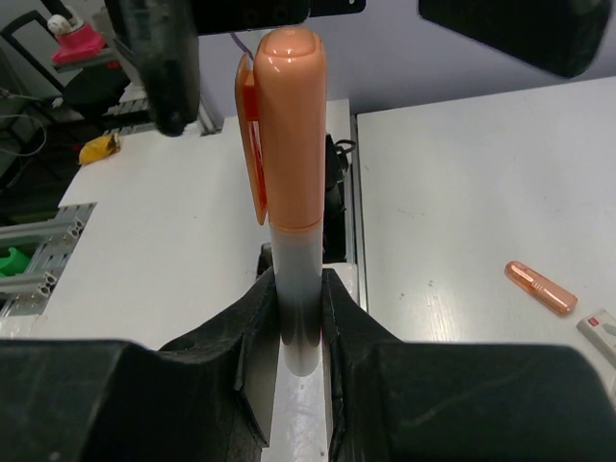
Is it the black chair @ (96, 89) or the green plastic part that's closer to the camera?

The green plastic part

